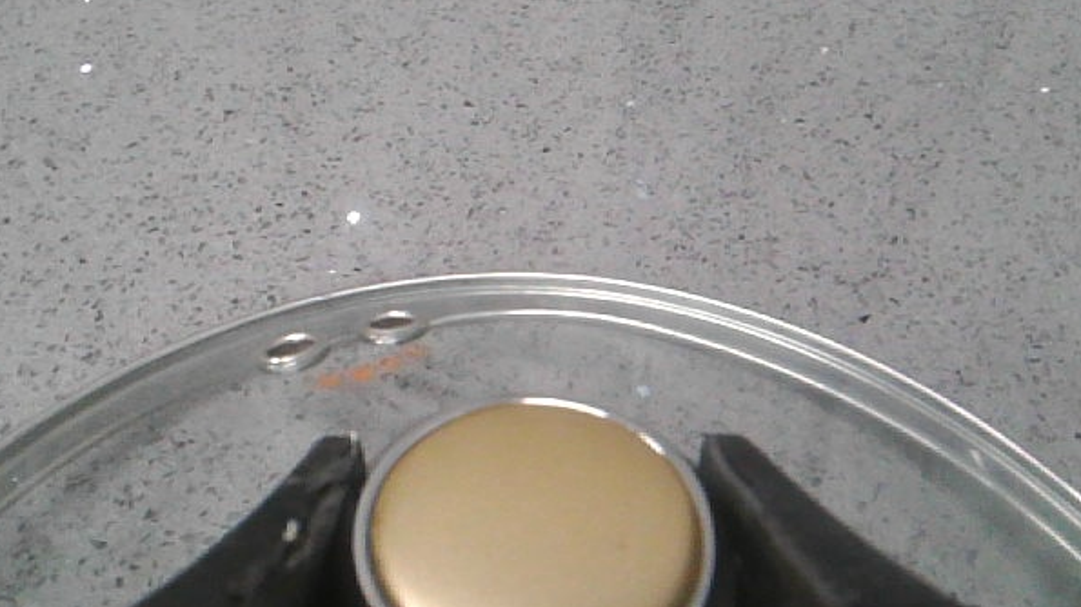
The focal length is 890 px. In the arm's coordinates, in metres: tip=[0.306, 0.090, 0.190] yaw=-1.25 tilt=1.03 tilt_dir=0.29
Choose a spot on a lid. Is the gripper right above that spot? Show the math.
Lid: at (102, 498)
Going straight down, the gripper lands at: (526, 545)
Error right in the picture ≈ -0.088 m
Error up in the picture ≈ 0.042 m
Picture right, in the arm's axes = (cos(yaw), sin(yaw)) = (cos(-1.25), sin(-1.25)) = (0.315, -0.949)
Picture up, in the arm's axes = (-sin(yaw), cos(yaw)) = (0.949, 0.315)
Move = error right × picture right + error up × picture up = -0.088 × (0.315, -0.949) + 0.042 × (0.949, 0.315) = (0.012, 0.097) m
New position = tip + move = (0.306, 0.090) + (0.012, 0.097) = (0.318, 0.187) m
Length of the move = √(0.012² + 0.097²) = 0.098 m
Lined up (within 0.02 m)? 0.098 ≥ 0.02, so no
